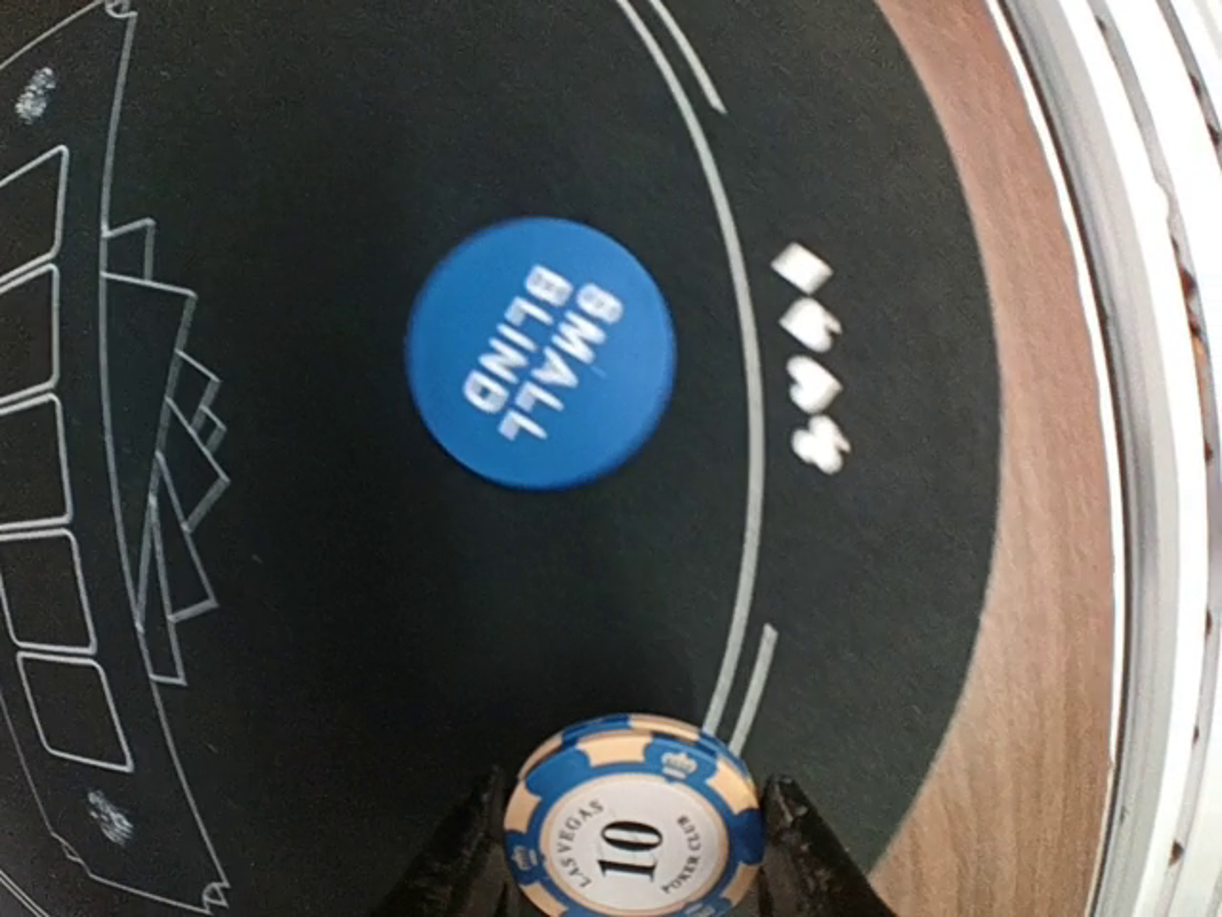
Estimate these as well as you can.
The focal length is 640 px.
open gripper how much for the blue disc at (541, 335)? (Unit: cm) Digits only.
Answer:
4.9
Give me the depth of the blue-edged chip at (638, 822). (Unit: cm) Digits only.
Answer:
8.4
